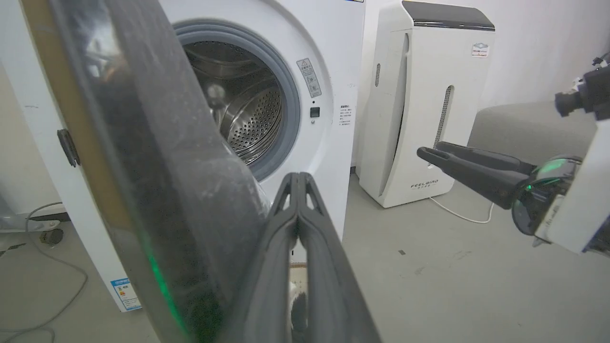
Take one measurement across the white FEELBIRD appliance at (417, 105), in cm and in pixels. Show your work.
Actual size ≈ 41.1 cm
Opposite edges: (368, 98), (475, 115)
Size in pixels = √((475 - 368)² + (115 - 98)²) = 108 px
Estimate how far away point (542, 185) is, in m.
0.224
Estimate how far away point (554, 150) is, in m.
0.945
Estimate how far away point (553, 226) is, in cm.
20.9
